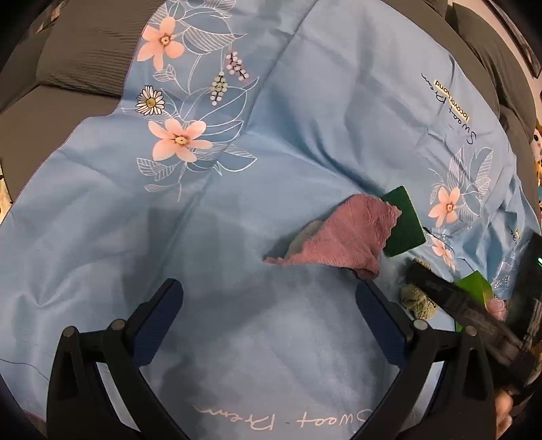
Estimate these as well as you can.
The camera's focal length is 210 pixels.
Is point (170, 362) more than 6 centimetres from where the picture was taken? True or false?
True.
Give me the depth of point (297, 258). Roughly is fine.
~17 centimetres.
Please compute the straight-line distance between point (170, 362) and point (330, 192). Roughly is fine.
~30 centimetres.
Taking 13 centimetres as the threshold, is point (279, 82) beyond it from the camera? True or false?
True.
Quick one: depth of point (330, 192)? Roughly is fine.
~31 centimetres.
